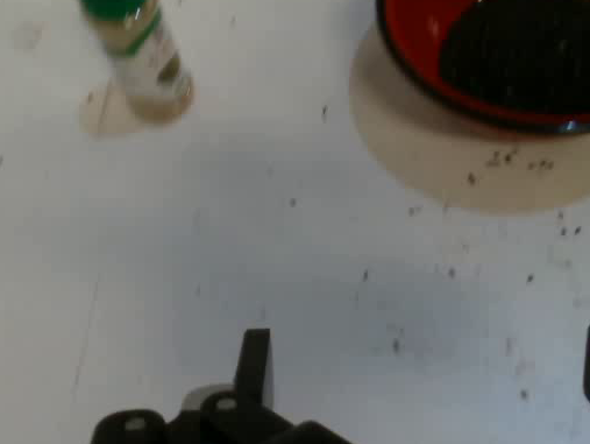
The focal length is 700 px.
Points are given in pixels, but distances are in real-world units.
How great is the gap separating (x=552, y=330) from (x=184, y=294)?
0.178m

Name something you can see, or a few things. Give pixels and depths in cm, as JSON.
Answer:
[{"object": "spice bottle", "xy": [130, 40], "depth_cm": 34.1}, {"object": "bowl", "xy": [526, 40], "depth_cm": 37.1}]

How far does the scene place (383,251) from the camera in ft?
1.155

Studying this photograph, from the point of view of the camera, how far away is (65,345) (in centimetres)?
35.7

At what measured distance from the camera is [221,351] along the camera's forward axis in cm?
34.4

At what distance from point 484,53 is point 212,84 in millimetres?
152

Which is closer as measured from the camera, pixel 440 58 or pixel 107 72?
pixel 440 58

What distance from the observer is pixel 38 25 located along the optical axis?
44.7cm

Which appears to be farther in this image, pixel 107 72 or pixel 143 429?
pixel 107 72

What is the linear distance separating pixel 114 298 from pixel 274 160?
111mm

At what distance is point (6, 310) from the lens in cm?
37.0

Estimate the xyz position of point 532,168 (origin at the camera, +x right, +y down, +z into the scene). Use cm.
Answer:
(12.0, -2.7, 35.9)

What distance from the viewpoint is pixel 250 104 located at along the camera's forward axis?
40.0cm

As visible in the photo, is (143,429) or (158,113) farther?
(158,113)

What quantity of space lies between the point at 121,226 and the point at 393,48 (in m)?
0.170

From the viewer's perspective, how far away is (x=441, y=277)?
13.46 inches

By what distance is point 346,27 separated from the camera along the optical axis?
0.412 metres

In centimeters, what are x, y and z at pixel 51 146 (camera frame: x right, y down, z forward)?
(-14.0, -4.4, 40.8)
